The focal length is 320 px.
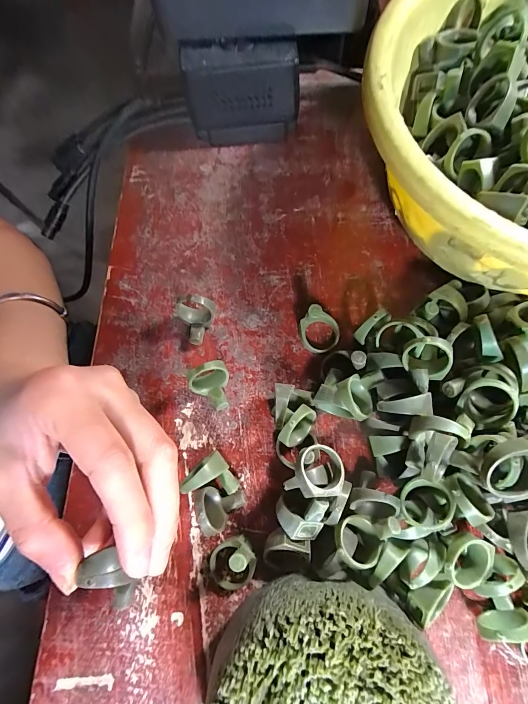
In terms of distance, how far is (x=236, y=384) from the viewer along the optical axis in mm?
200

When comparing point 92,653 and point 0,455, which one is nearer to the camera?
point 0,455

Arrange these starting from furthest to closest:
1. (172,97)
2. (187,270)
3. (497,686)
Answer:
1. (172,97)
2. (187,270)
3. (497,686)

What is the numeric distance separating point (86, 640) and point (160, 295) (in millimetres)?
202

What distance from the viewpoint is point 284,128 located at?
26.6 centimetres

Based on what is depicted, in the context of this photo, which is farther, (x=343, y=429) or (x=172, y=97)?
(x=172, y=97)

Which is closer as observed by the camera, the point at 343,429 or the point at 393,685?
the point at 393,685

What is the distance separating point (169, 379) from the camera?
0.20m

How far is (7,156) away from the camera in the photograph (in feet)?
5.30

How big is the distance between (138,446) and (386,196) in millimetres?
234

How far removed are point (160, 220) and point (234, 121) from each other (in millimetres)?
93

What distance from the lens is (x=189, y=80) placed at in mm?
237

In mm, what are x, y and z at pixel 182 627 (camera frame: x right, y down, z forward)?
(-42, 145, 153)

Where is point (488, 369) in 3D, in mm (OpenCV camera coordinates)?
(114, 10, 153)

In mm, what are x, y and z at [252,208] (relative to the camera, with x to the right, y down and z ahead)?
(-7, -102, 249)

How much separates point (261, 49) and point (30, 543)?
1.001ft

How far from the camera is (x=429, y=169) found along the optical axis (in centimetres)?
15.0

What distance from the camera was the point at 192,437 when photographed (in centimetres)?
19.1

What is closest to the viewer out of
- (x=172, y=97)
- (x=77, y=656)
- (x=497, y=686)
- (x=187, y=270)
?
(x=497, y=686)

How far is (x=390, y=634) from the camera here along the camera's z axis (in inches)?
4.44

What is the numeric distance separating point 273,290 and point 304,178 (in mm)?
101

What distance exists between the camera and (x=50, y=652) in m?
0.15

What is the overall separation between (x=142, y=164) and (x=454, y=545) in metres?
0.33
